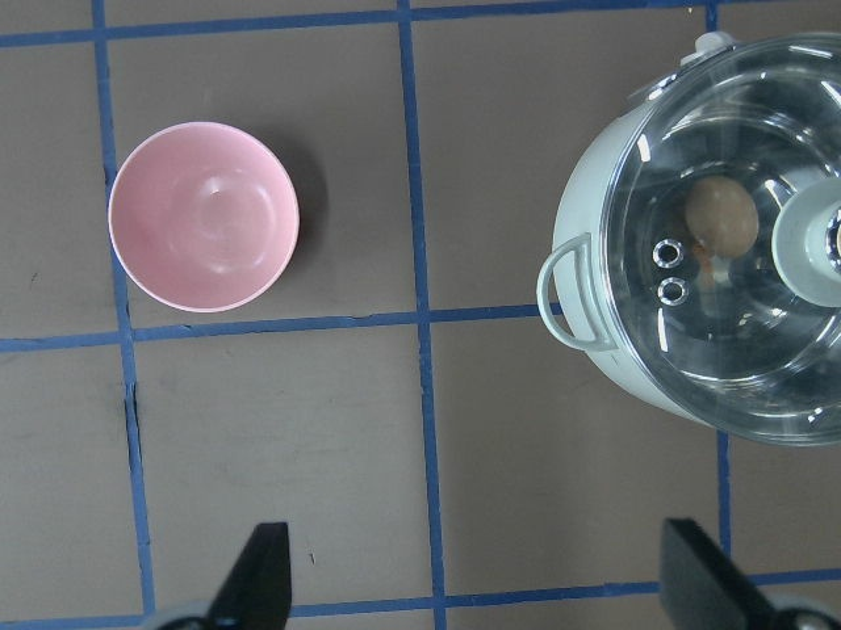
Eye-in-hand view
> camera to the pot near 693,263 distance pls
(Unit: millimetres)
428mm
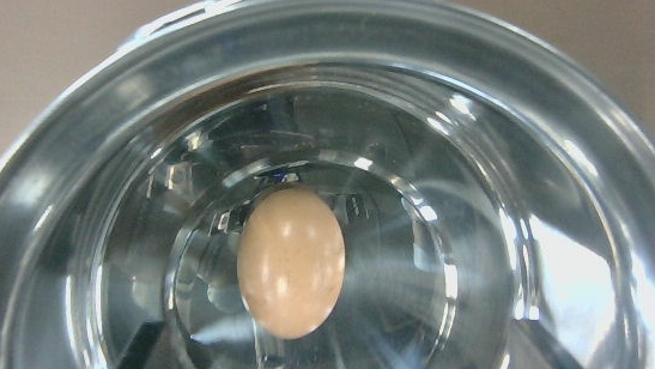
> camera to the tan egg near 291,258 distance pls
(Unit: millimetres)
209mm
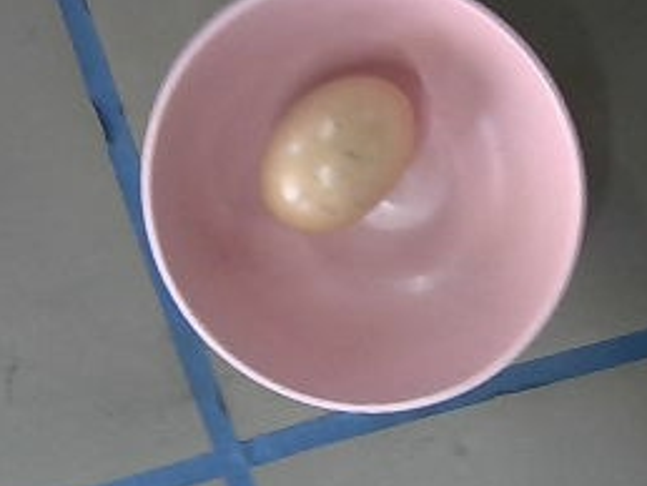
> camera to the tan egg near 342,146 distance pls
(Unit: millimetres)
379mm
